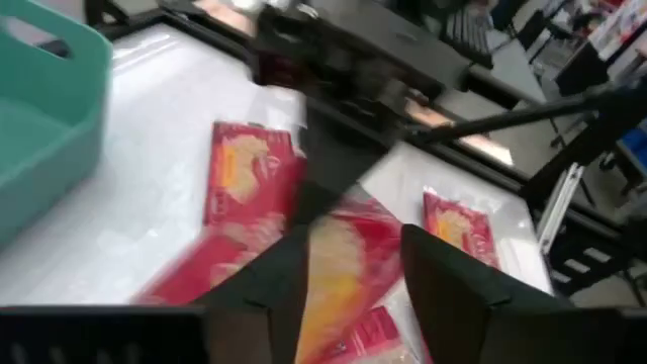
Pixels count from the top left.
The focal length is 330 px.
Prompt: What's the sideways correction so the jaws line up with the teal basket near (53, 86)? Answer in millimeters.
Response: Roughly 279 mm to the left.

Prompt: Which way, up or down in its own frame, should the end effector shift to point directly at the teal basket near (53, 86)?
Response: The gripper should go up.

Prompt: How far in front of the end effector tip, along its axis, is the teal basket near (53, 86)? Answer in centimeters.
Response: It's 23.4 cm.

